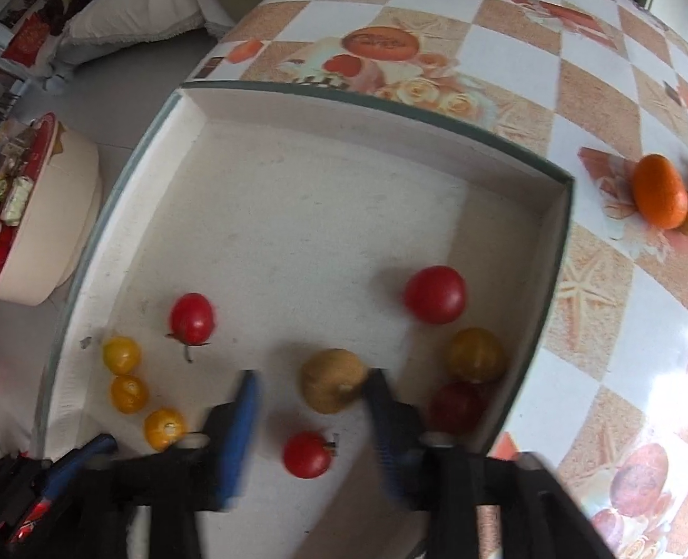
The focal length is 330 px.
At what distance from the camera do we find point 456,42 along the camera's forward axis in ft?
0.529

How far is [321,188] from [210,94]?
0.291 feet

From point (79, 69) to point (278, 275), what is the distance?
2.960m

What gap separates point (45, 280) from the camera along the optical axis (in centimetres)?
80.3

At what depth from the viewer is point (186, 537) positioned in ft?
0.138

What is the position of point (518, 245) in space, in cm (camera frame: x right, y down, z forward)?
(7.8, -1.6, 12.9)

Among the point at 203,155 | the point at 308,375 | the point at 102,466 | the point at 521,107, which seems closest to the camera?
the point at 102,466

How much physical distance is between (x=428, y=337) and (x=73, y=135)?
4.499 feet

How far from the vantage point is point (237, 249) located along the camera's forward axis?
0.153 m

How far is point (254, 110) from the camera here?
0.156 m

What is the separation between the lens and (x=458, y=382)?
4.40 inches

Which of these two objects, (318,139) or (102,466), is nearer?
(102,466)

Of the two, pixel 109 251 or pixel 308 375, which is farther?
pixel 109 251

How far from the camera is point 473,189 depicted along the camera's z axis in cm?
13.8

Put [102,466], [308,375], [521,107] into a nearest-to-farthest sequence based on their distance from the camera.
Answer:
[102,466] → [308,375] → [521,107]

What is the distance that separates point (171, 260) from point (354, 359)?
0.116 meters

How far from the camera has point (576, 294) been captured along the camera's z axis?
0.397ft

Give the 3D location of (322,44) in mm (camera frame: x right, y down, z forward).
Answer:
(-10, -163, 181)

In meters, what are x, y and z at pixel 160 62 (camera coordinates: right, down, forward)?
(-0.845, -1.078, 1.126)

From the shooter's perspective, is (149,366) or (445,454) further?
(149,366)

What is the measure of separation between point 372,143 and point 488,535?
0.638ft

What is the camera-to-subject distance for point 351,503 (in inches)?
4.59

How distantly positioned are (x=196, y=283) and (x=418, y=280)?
0.109 m
